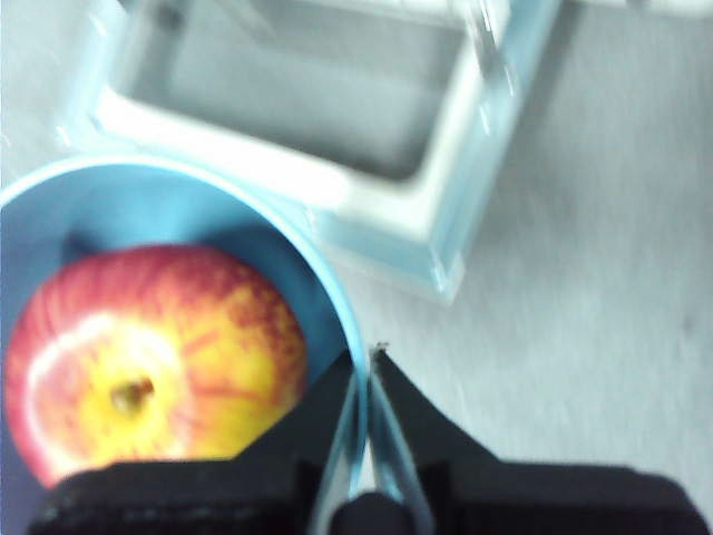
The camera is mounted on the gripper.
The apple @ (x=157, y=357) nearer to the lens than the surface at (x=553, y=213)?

Yes.

